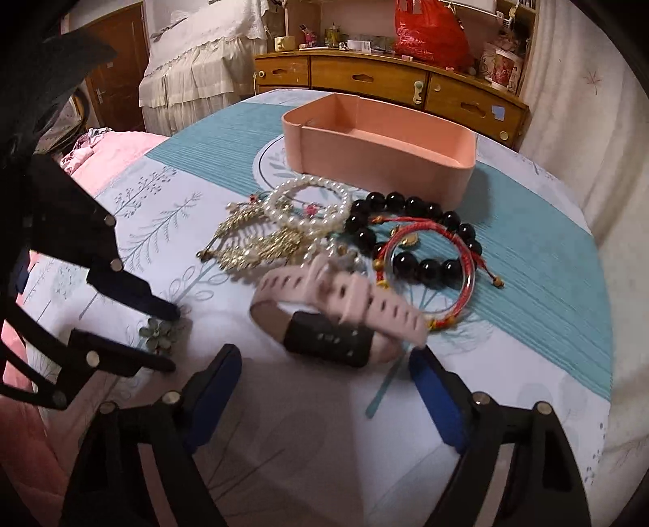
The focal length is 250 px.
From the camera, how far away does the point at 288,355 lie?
12.2cm

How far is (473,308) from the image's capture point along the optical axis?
0.444 feet

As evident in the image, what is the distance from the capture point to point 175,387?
0.358 feet

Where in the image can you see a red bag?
(432, 34)

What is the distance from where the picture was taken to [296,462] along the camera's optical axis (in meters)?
0.091

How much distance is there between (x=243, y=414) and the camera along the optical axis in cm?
10.4

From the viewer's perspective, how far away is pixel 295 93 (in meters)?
0.406

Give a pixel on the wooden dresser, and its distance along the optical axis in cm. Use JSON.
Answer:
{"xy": [389, 81], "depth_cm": 65.4}

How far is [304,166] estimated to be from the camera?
0.686 feet

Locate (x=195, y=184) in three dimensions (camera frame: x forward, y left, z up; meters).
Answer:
(0.215, 0.133, 0.096)

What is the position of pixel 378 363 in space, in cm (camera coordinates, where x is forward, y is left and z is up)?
(11.9, -2.7, -4.3)

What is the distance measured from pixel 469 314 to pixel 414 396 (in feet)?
0.204

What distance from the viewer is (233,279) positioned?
149 mm

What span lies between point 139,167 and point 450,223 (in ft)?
1.323

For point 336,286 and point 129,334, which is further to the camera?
point 129,334

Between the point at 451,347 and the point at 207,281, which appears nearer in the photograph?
the point at 451,347

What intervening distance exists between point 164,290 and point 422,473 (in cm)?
18.9

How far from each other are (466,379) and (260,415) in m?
0.109
